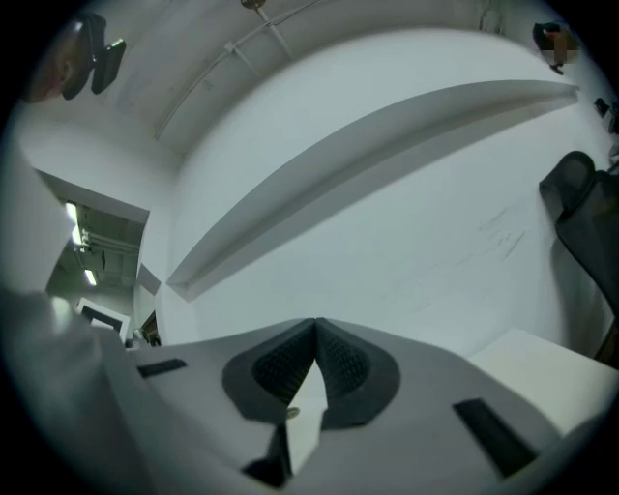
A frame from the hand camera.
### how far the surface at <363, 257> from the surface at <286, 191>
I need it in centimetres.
about 35.6 cm

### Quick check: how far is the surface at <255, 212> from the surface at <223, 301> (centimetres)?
about 48.5 cm

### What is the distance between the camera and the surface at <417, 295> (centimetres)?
about 33.4 cm

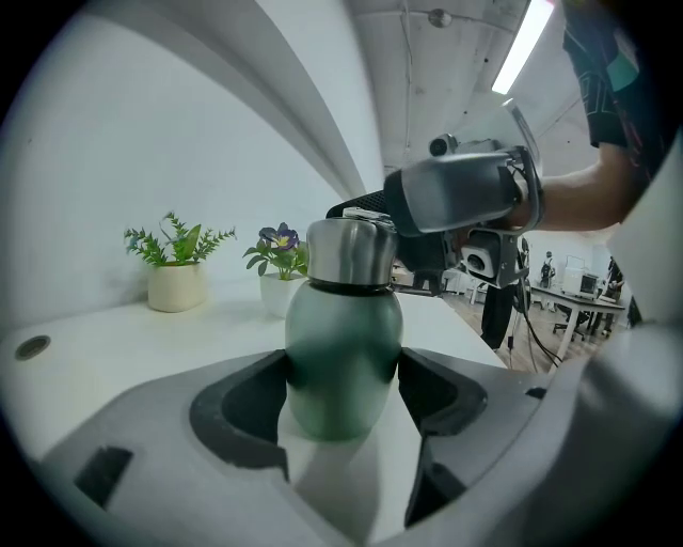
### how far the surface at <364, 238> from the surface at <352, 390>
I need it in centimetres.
about 7.2 cm

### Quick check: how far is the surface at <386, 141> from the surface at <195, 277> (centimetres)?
about 353.8 cm

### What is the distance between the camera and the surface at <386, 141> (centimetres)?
about 249.7 cm

